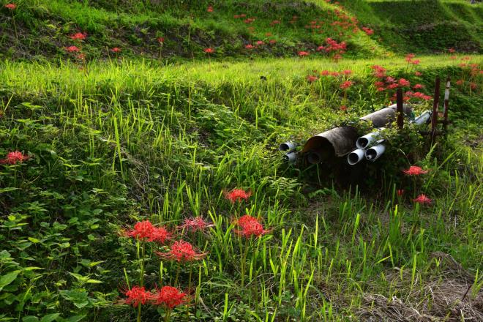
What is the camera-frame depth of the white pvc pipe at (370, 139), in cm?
462.5
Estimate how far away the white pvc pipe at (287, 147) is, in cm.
482.8
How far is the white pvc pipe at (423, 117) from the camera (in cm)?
614.5
